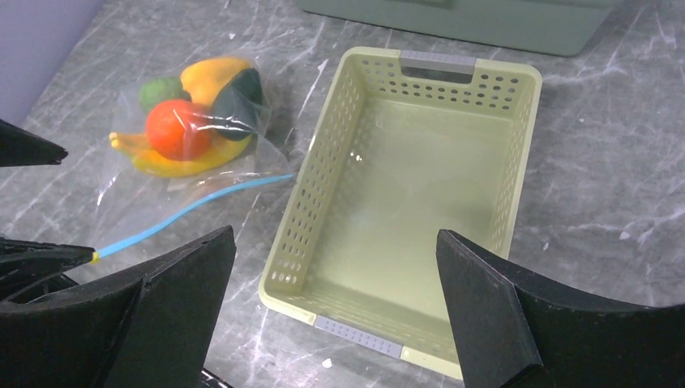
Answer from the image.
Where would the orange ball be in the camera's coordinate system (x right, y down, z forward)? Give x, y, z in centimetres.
-20.1, -8.6, 40.9
